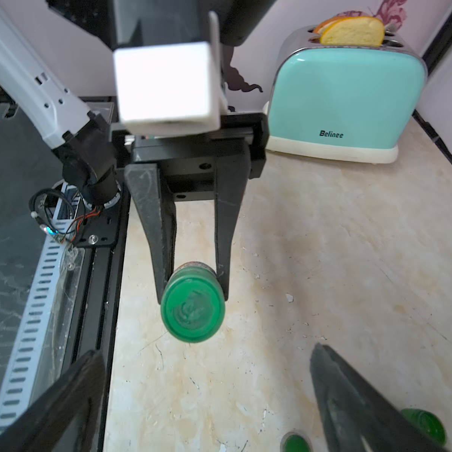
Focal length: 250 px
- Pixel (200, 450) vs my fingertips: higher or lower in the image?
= lower
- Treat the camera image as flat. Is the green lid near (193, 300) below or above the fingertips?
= above
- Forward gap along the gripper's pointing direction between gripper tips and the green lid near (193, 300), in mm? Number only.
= 35
